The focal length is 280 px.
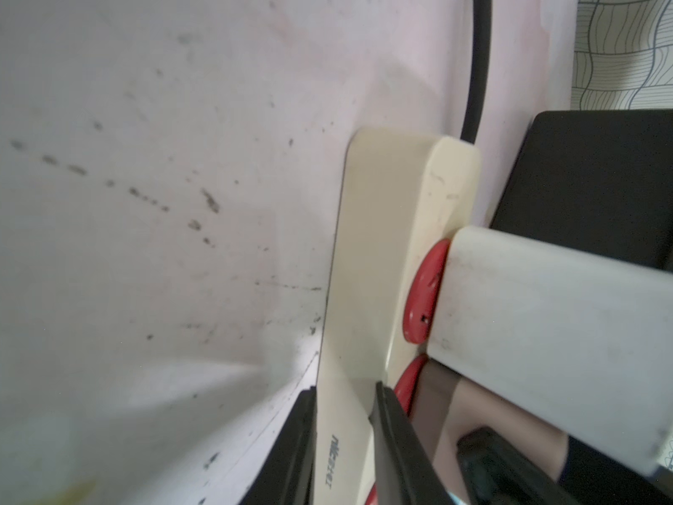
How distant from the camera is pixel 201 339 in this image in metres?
0.069

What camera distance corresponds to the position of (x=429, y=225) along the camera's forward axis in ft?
0.258

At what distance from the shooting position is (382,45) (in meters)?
0.081

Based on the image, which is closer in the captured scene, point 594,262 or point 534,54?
point 594,262

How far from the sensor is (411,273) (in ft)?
0.262

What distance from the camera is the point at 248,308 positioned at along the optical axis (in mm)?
76

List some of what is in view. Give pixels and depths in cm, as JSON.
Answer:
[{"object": "cream power strip", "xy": [378, 244], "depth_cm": 8.1}, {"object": "pinkish plug", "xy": [472, 410], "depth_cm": 8.9}, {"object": "white USB charger plug", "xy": [560, 341], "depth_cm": 7.3}]

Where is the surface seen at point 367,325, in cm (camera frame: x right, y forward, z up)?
(1.0, 8.8, -2.1)

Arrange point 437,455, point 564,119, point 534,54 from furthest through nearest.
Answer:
point 564,119
point 534,54
point 437,455

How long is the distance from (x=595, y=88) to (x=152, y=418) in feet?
1.759

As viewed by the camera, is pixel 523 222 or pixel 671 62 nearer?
pixel 523 222

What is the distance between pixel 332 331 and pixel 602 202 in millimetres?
215

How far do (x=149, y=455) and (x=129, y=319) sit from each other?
0.113 feet

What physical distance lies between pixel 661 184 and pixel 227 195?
0.257m

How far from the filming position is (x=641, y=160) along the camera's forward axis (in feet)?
0.594

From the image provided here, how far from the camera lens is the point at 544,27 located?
0.611 ft

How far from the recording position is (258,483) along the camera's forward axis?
0.062 m

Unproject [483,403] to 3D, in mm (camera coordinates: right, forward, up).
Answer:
(46, 88, -44)
